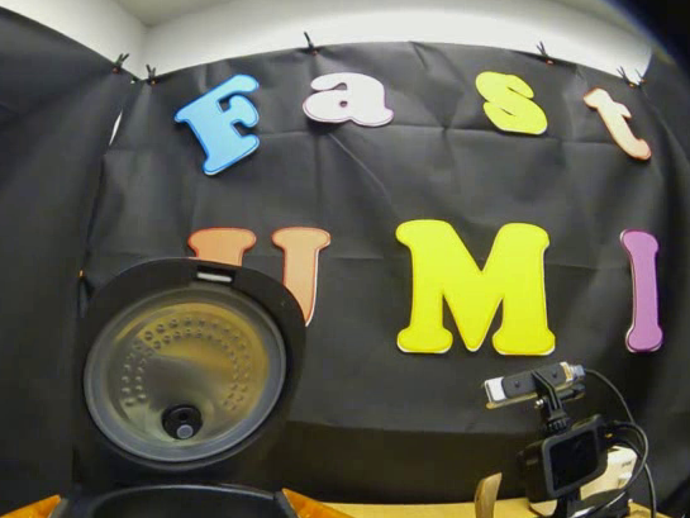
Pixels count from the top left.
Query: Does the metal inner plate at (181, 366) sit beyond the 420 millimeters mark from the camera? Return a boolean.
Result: false
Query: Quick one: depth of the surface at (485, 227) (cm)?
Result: Maybe 79 centimeters.
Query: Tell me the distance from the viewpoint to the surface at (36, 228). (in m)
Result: Looks like 0.72 meters.
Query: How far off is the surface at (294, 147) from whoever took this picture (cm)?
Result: About 95 centimeters.
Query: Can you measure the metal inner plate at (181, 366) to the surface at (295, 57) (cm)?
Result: ~110 centimeters
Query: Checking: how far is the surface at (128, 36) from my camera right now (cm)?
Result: Approximately 163 centimeters.
